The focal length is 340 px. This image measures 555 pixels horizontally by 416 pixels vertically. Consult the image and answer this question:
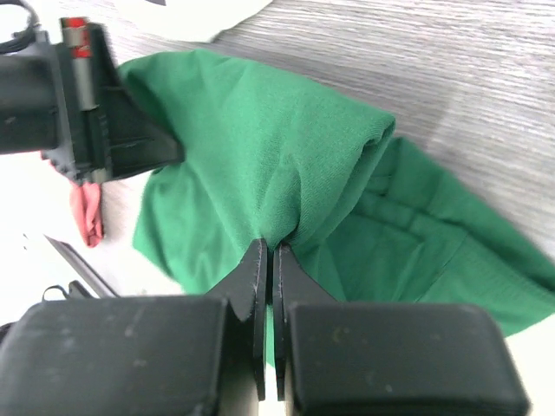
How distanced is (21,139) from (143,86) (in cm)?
10.2

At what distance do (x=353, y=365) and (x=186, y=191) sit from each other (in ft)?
0.895

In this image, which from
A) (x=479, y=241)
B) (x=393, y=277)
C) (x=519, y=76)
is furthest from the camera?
(x=393, y=277)

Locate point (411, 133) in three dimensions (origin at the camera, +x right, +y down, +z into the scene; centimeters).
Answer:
(7.7, -4.3, 19.5)

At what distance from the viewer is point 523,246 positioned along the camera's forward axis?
0.169 meters

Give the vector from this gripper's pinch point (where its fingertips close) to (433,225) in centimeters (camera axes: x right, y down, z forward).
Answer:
(9.0, -0.8, 4.2)

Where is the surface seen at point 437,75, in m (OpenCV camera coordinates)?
(0.086, -0.071, 0.181)

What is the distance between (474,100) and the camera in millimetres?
173

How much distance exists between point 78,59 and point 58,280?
0.521 m

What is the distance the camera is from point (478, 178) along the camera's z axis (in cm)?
17.9

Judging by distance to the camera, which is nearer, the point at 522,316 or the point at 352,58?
the point at 522,316

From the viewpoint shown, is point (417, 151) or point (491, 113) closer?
point (491, 113)

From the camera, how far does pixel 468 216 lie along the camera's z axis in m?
0.181

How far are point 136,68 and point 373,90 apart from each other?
0.179 metres

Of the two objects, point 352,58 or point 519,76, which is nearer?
point 519,76

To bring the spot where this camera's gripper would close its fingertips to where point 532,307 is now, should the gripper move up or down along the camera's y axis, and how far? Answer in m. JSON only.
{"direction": "down", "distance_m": 0.032}

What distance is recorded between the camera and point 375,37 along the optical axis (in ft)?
0.648

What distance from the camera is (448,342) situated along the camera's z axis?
0.032m

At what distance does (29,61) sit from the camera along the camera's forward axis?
0.188 m

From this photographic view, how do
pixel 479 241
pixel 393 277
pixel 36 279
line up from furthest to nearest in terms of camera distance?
pixel 36 279, pixel 393 277, pixel 479 241

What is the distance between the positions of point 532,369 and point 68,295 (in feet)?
1.970

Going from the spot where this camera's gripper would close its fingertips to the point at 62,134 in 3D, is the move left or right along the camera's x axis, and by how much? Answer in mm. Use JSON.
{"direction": "left", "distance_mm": 126}

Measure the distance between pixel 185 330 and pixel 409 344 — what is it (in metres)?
0.022

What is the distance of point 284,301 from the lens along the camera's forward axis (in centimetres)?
8.0

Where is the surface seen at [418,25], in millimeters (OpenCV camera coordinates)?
(76, -99, 182)

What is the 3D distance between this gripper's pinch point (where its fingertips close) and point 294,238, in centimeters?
1.6

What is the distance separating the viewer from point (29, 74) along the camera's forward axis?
0.184 meters
